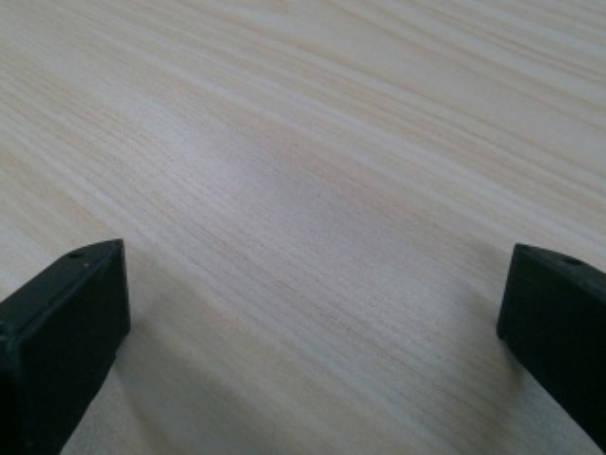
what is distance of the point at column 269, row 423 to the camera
Estimated at 0.091 m.
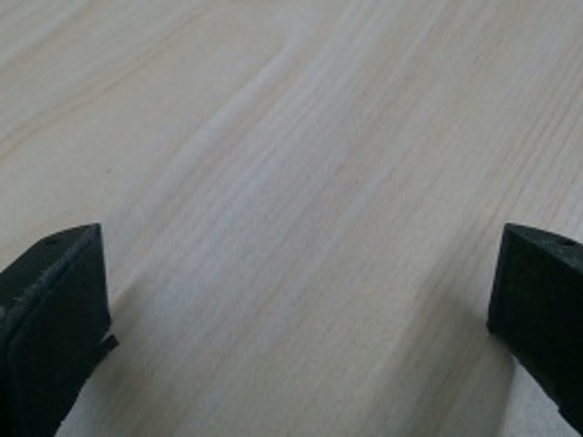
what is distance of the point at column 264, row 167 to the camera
Estimated at 0.122 m.
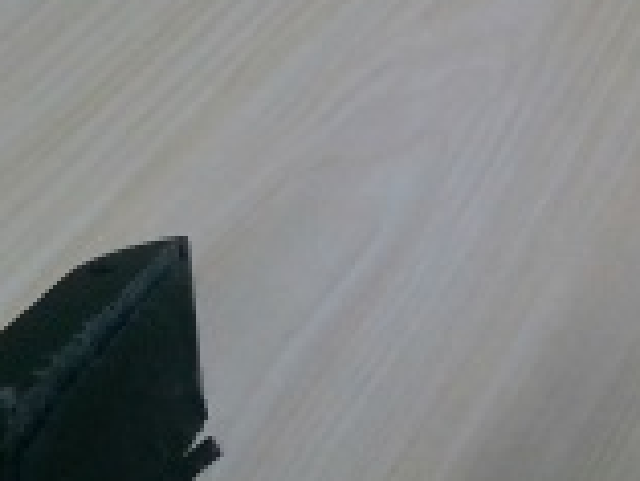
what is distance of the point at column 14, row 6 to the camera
Estimated at 0.267 m.
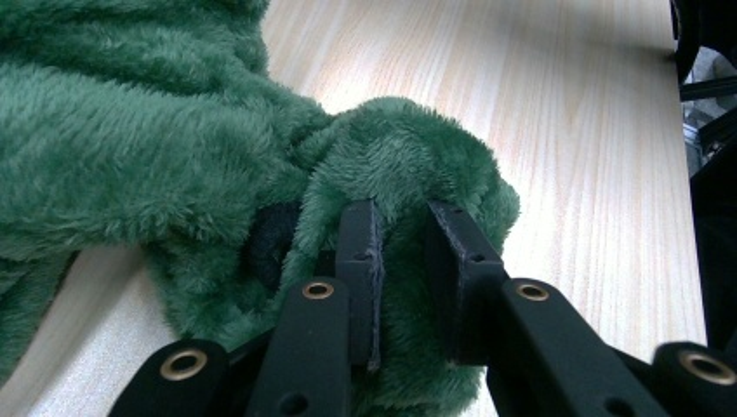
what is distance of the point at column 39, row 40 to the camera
Estimated at 0.082 m.
